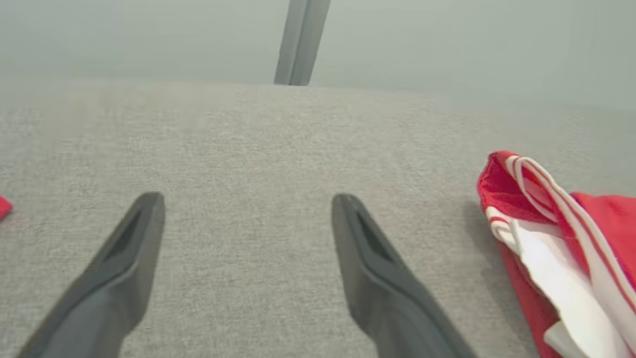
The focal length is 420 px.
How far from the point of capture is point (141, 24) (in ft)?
1.968

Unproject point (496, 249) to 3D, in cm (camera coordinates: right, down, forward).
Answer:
(10.7, 4.4, 27.9)

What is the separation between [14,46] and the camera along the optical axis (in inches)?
21.02

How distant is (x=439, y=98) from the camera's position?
50.8 cm

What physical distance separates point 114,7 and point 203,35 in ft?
0.468

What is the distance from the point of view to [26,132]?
0.258m

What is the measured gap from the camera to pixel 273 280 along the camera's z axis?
0.695 feet

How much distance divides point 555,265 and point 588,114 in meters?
0.415

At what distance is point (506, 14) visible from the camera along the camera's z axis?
0.865 m

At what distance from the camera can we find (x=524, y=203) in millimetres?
279

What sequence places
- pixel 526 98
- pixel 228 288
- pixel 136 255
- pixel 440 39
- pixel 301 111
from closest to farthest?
pixel 136 255 < pixel 228 288 < pixel 301 111 < pixel 526 98 < pixel 440 39

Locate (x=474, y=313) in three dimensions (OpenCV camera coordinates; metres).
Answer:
(0.079, 0.070, 0.233)

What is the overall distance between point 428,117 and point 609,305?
25.3 centimetres

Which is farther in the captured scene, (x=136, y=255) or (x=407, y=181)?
(x=407, y=181)

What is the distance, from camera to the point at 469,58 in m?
0.897

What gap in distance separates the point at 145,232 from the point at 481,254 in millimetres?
232

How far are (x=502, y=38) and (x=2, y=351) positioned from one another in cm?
95.7

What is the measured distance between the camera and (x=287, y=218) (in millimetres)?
251

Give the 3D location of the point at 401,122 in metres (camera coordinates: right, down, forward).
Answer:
(0.074, -0.052, 0.409)

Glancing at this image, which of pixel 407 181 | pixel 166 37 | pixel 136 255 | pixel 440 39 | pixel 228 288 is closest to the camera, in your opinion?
pixel 136 255

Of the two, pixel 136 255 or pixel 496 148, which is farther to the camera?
pixel 496 148

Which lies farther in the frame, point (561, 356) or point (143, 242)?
point (561, 356)

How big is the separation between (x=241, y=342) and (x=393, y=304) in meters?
0.121
